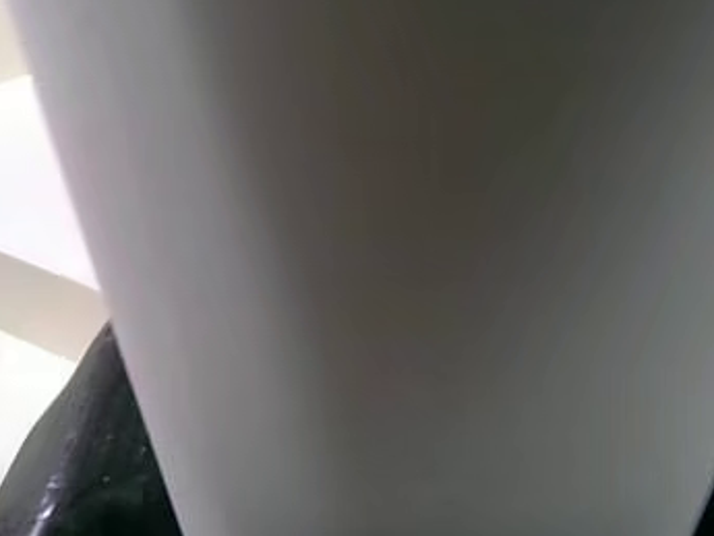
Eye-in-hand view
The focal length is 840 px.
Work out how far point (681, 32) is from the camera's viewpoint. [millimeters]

44 millimeters

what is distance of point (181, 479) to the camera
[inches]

2.4 inches

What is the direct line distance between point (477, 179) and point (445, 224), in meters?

0.003 meters

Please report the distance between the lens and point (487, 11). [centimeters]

4.2 centimeters

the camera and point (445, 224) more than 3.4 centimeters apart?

yes

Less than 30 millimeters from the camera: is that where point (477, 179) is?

no

